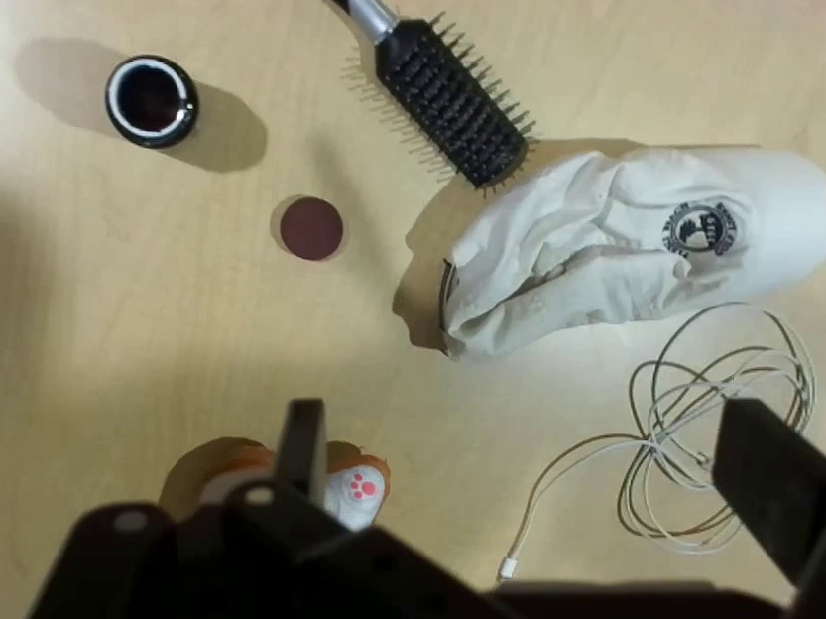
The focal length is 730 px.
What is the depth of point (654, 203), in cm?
50.8
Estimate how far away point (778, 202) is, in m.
0.525
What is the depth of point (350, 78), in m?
0.470
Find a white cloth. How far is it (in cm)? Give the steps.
Pixel: (650, 234)
Edge pixels: (616, 159), (653, 319)
Apparent span = sqrt((653 - 616)**2 + (319 - 159)**2) = 164 px
Actual span ~ 12.2 cm
Distance = focal length * actual span / apparent span = 730 * 12.2 / 164 = 54.3 cm
